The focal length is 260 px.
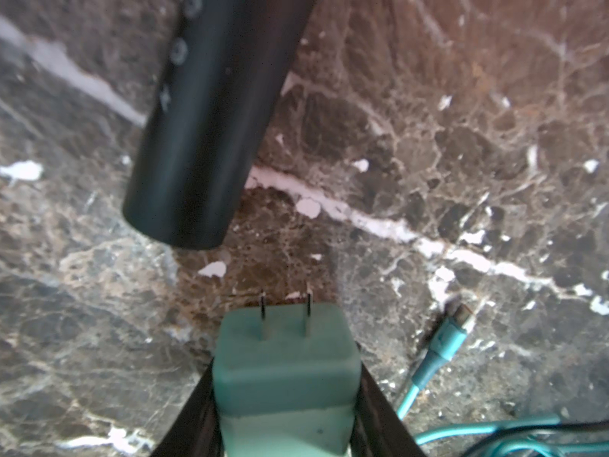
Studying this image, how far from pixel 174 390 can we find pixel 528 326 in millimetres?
161

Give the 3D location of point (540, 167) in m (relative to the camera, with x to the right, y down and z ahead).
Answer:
(0.087, -0.021, 0.100)

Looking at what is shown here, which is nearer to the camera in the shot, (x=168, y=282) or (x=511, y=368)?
(x=168, y=282)

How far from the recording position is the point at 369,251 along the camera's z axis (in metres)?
0.094

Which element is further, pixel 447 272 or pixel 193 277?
pixel 447 272

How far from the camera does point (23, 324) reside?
73mm

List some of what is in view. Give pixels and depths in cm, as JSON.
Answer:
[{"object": "mint-green power adapter", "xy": [286, 340], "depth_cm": 7.7}]

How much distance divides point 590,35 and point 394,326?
0.112 meters

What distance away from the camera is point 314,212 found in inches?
3.30

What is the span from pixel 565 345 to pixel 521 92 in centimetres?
13.1

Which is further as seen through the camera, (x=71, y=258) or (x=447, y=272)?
(x=447, y=272)

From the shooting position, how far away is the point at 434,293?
0.109 meters

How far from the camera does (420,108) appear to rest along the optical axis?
0.264 feet

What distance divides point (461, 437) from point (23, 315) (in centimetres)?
20.8

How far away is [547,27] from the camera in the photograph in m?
0.082

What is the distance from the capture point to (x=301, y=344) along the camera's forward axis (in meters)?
0.076

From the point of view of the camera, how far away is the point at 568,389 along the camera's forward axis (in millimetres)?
161

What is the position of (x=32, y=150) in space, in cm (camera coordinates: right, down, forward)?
(-6.8, -1.8, 5.9)
